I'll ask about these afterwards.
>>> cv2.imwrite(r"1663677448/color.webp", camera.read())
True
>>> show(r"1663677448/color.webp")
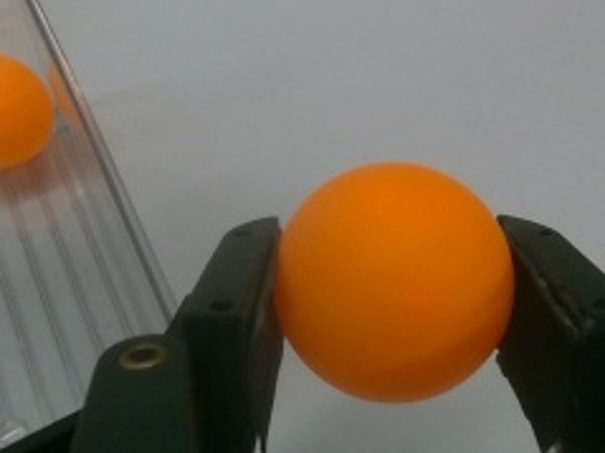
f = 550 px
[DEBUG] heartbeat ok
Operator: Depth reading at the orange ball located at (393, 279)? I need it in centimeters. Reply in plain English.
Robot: The distance from the camera to the orange ball located at (393, 279) is 6.8cm.
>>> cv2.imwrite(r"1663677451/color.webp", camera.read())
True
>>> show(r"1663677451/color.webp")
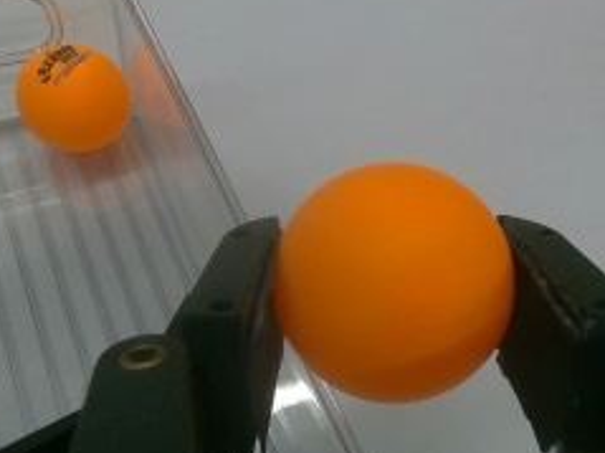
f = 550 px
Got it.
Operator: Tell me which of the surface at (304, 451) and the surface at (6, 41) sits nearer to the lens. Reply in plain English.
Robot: Depth-wise, of the surface at (304, 451) and the surface at (6, 41), the nearer is the surface at (304, 451).
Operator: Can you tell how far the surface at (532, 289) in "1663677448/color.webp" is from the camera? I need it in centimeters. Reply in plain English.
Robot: The surface at (532, 289) in "1663677448/color.webp" lies at roughly 7.7cm from the camera.
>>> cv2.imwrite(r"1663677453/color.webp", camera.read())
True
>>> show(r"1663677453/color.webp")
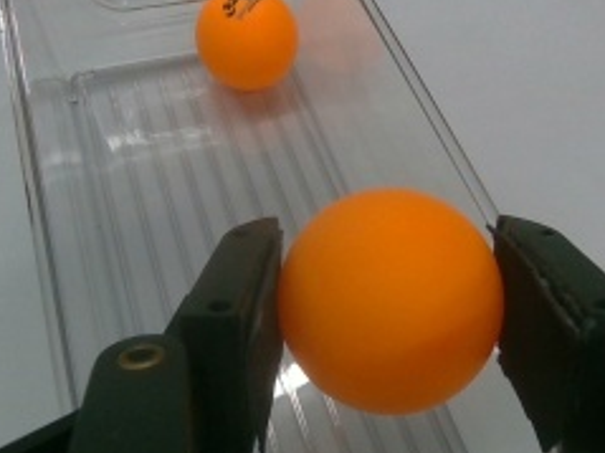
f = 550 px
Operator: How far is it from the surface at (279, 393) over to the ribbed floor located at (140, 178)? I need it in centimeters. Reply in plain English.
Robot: The segment joining the surface at (279, 393) and the ribbed floor located at (140, 178) has a length of 9.5cm.
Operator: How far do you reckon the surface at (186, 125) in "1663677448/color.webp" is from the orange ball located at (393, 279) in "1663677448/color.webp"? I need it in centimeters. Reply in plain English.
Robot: The segment joining the surface at (186, 125) in "1663677448/color.webp" and the orange ball located at (393, 279) in "1663677448/color.webp" has a length of 18.5cm.
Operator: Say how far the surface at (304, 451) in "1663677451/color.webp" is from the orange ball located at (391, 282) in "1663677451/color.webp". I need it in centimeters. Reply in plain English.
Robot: Measured point to point, the surface at (304, 451) in "1663677451/color.webp" and the orange ball located at (391, 282) in "1663677451/color.webp" are 13.2cm apart.
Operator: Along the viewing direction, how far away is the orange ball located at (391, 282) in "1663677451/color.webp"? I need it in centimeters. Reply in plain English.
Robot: The photo places the orange ball located at (391, 282) in "1663677451/color.webp" at a depth of 6.7cm.
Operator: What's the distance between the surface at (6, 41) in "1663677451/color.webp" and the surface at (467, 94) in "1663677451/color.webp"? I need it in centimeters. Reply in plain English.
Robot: Measured in 3D, the distance from the surface at (6, 41) in "1663677451/color.webp" to the surface at (467, 94) in "1663677451/color.webp" is 21.9cm.
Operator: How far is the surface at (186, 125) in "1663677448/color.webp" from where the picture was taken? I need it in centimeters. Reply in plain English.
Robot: The distance between the lens and the surface at (186, 125) in "1663677448/color.webp" is 23.5cm.
